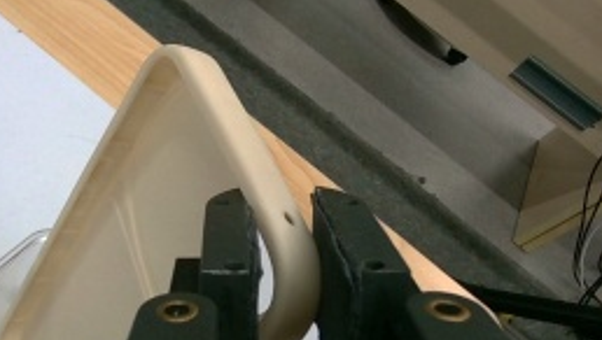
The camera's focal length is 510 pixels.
I'd like the distance from the camera to point column 372, row 36.
Answer:
1.81 m
what depth is point column 1, row 136 at
Answer:
0.27 m
How much larger is the depth of point column 519, row 147 than that of point column 110, row 273?
Answer:
1.66 m
